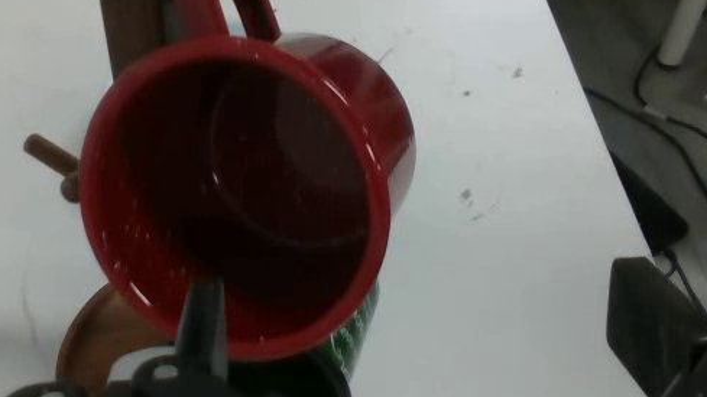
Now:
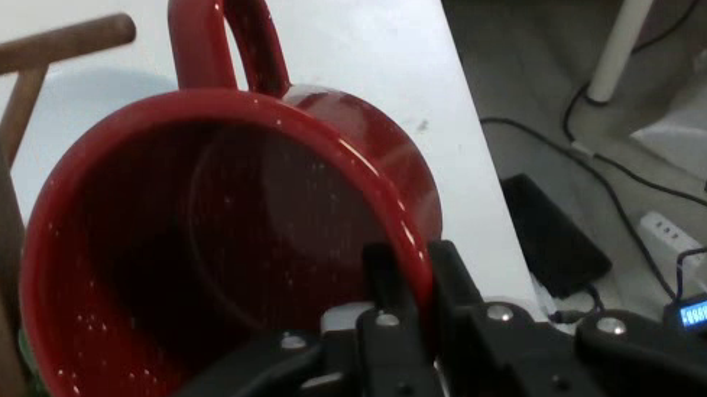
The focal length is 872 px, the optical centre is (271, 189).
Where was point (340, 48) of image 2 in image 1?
[434, 1]
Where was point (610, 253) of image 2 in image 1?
[687, 216]
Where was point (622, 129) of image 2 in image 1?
[694, 92]
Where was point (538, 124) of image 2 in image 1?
[608, 89]
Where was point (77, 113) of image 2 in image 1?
hidden
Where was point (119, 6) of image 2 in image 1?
out of view
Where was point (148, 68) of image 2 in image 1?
hidden
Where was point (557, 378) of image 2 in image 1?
on the gripper
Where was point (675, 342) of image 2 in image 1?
on the gripper
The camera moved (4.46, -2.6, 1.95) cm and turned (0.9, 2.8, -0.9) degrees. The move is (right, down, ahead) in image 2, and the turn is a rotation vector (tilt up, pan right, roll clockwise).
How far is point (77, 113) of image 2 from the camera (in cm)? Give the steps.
Same point in image 1: hidden, so can't triangulate
Estimated depth ≈ 62.9 cm
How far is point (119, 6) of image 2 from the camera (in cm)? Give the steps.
Same point in image 1: out of view, so can't triangulate
Estimated depth ≈ 71.7 cm
